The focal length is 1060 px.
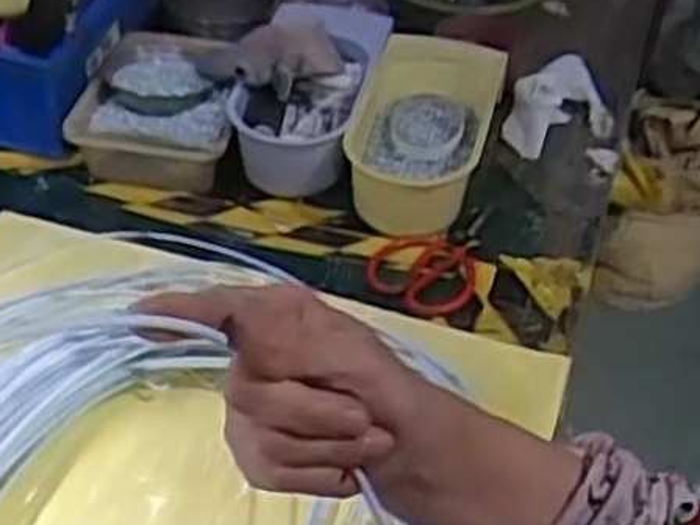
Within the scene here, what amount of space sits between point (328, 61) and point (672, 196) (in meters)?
0.97

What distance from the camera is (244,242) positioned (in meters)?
1.09

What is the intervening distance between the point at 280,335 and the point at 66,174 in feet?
2.78

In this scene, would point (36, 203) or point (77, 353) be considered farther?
point (36, 203)

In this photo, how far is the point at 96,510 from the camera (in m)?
0.84

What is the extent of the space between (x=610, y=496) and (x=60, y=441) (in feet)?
1.69

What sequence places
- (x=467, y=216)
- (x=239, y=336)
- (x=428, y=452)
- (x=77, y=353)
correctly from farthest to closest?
1. (x=467, y=216)
2. (x=77, y=353)
3. (x=428, y=452)
4. (x=239, y=336)

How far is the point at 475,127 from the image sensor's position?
1150mm

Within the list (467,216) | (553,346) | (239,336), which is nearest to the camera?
(239,336)

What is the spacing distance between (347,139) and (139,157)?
0.744 ft

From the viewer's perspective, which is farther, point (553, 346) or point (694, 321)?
point (694, 321)

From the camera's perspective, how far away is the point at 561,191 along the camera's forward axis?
45.82 inches

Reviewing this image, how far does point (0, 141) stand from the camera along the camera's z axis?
47.17 inches

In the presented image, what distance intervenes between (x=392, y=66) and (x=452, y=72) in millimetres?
68

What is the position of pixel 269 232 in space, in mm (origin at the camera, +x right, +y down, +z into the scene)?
(-84, -32, 1108)

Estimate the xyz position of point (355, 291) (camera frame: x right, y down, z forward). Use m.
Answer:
(0.005, 0.028, 1.041)

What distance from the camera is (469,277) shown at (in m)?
1.05

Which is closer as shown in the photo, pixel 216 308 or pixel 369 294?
pixel 216 308

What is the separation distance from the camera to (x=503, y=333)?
1.00 m

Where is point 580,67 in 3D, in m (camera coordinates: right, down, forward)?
(0.278, -0.235, 1.280)

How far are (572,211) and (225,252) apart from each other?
0.37 metres

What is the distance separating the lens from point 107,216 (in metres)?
1.13

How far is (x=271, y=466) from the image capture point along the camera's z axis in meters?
0.40
